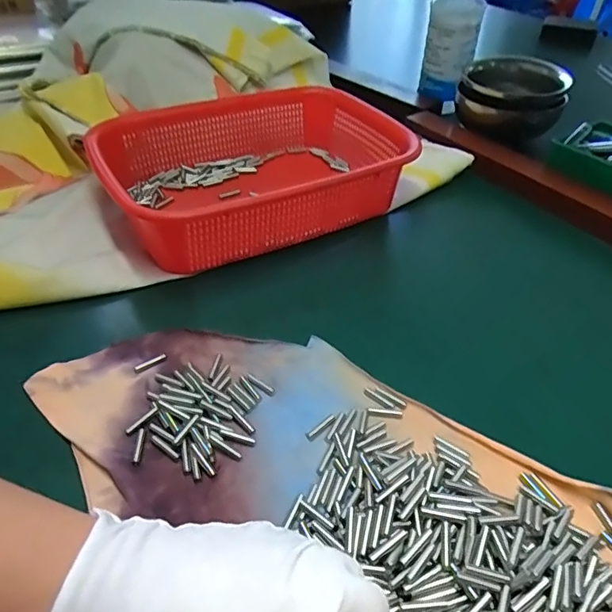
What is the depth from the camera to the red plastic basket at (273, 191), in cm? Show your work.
Edge pixels: (119, 206), (415, 133)
True size parallel to the image plane ≈ 30.4 cm
Size in the image = √((415 - 119)² + (206 - 133)²) = 305 px
Focal length ≈ 500 px
Distance from the camera = focal length · true size / size in the image = 500 · 30.4 / 305 = 49.8 cm
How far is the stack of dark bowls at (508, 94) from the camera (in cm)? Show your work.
Edge pixels: (455, 99), (569, 99)
True size parallel to the image plane ≈ 14.2 cm
Size in the image = 569 - 455 = 114 px
Distance from the camera = focal length · true size / size in the image = 500 · 14.2 / 114 = 62.3 cm
